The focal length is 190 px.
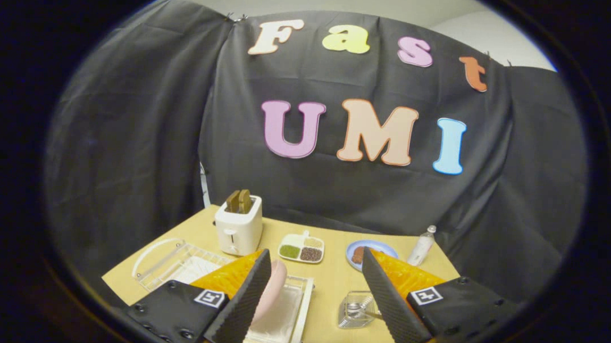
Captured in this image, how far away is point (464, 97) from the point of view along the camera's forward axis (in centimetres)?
59.8

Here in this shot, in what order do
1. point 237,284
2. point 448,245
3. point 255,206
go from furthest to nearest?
point 448,245 → point 255,206 → point 237,284

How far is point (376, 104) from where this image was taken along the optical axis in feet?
2.458

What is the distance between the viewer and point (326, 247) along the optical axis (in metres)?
0.638

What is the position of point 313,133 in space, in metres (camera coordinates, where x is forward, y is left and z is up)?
(0.841, -0.033, 0.201)

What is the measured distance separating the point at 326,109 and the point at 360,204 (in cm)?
54.3

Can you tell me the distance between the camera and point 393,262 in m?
0.102

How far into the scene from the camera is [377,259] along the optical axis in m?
0.110

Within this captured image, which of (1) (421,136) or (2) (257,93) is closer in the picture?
(1) (421,136)

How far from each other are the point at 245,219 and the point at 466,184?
38.26 inches

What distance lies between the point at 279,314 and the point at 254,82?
107.5cm

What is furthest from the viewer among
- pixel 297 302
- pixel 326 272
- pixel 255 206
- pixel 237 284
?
pixel 255 206

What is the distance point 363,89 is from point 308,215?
764 mm

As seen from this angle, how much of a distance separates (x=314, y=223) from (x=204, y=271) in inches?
25.06

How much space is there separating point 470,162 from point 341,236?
0.753 metres

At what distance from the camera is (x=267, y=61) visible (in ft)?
2.613

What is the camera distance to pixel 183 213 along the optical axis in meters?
0.790

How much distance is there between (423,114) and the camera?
0.697 meters

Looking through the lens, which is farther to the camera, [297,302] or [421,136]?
[421,136]

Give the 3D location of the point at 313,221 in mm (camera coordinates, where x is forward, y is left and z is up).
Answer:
(944, -38, -304)

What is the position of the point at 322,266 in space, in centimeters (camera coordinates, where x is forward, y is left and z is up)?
(53.3, -5.1, -35.5)

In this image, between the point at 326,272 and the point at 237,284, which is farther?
the point at 326,272

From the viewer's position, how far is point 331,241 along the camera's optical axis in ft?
2.221
